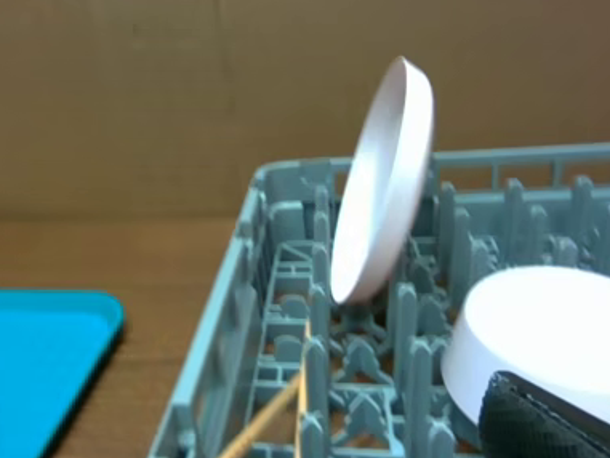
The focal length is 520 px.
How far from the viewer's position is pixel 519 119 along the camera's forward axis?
57.6 cm

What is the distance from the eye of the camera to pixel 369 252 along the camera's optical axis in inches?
12.62

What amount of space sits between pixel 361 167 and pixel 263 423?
0.860ft

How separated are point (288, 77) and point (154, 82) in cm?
15.6

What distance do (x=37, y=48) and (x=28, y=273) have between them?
26.5cm

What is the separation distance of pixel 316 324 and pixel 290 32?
0.350 m

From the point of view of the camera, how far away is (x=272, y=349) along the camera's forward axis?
40.8 cm

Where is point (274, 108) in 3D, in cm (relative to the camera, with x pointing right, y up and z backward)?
(-3.6, 13.8, -58.8)

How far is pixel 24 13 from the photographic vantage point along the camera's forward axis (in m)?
0.551

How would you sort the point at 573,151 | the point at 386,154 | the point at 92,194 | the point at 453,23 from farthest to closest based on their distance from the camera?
1. the point at 92,194
2. the point at 453,23
3. the point at 573,151
4. the point at 386,154

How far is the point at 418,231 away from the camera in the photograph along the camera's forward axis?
52.3 cm

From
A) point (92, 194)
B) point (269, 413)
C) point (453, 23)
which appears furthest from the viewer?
point (92, 194)

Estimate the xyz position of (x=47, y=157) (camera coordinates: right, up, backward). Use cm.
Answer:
(-33.6, 9.3, -63.5)

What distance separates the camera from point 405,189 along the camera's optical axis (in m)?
0.307

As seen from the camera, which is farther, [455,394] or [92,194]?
[92,194]

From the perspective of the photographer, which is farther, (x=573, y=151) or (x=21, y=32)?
(x=21, y=32)

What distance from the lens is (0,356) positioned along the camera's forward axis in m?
0.412

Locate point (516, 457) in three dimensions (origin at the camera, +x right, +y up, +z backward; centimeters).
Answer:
(3.4, -3.7, -9.1)

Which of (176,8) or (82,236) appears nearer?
(176,8)

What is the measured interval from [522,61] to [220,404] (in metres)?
0.461

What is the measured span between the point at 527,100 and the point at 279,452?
0.444 m

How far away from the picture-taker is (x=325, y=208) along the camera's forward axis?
17.55 inches

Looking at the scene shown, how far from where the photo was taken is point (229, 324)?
12.27 inches
